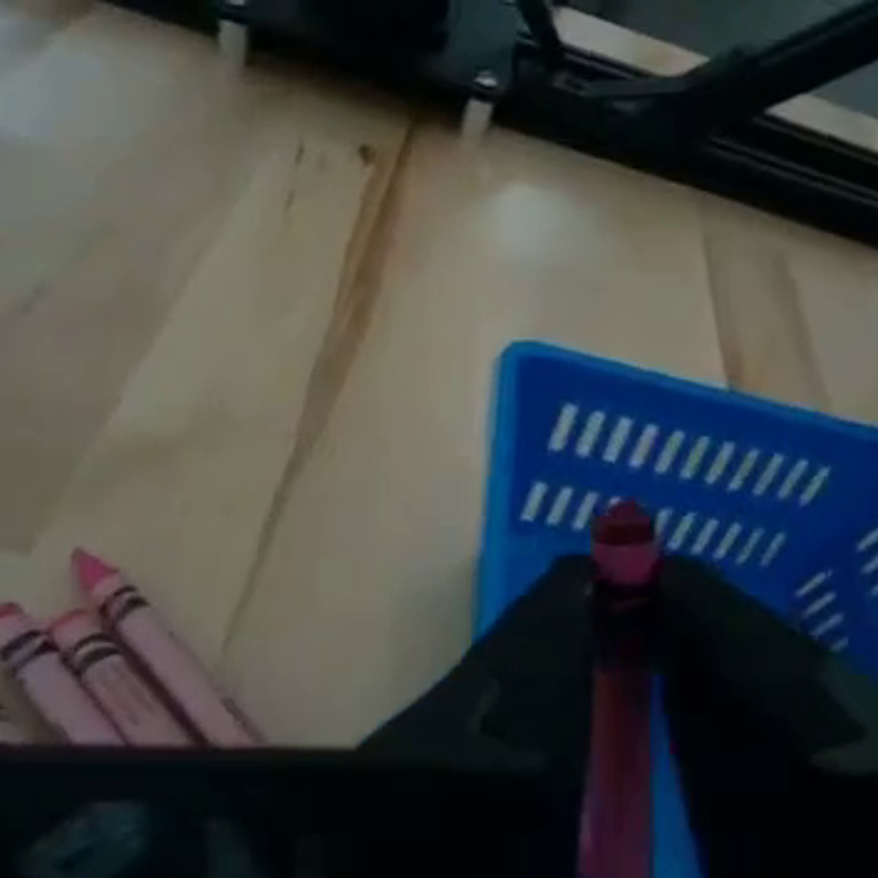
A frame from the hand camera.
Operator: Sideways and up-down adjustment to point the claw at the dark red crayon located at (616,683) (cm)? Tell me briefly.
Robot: About 0.3 centimeters to the left and 0.4 centimeters down.
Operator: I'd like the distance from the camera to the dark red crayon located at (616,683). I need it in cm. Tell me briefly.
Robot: 9.8 centimeters from the camera.
